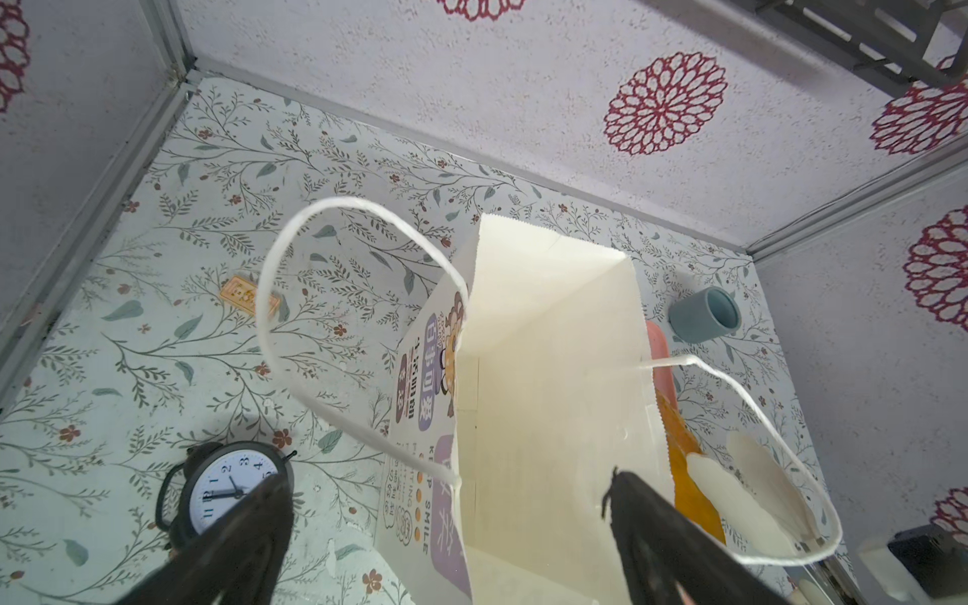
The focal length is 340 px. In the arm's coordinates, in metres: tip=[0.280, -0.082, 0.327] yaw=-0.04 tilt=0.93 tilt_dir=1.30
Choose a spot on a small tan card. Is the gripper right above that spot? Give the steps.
Small tan card: pixel (237, 293)
Where the gripper would land: (364, 475)
Error right in the picture ≈ -0.160 m
Error up in the picture ≈ 0.179 m
Picture right, in the arm's axes = (cos(yaw), sin(yaw)) = (cos(-0.04), sin(-0.04)) = (0.999, -0.040)
Picture up, in the arm's axes = (-sin(yaw), cos(yaw)) = (0.040, 0.999)
Move = error right × picture right + error up × picture up = -0.160 × (0.999, -0.040) + 0.179 × (0.040, 0.999) = (-0.153, 0.185) m
Target = tip + move = (0.280, -0.082) + (-0.153, 0.185) = (0.127, 0.103) m
Distance to move = √((-0.153)² + 0.185²) = 0.240 m
Lined up (within 0.02 m)? 0.240 ≥ 0.02, so no
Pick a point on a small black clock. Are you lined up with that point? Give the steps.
Small black clock: pixel (223, 471)
Where the gripper would land: (364, 475)
Error right in the picture ≈ -0.129 m
Error up in the picture ≈ 0.005 m
Picture right, in the arm's axes = (cos(yaw), sin(yaw)) = (cos(-0.04), sin(-0.04)) = (0.999, -0.040)
Picture up, in the arm's axes = (-sin(yaw), cos(yaw)) = (0.040, 0.999)
Move = error right × picture right + error up × picture up = -0.129 × (0.999, -0.040) + 0.005 × (0.040, 0.999) = (-0.129, 0.010) m
Target = tip + move = (0.280, -0.082) + (-0.129, 0.010) = (0.151, -0.072) m
Distance to move = √((-0.129)² + 0.010²) = 0.129 m
Lined up (within 0.02 m)? 0.129 ≥ 0.02, so no
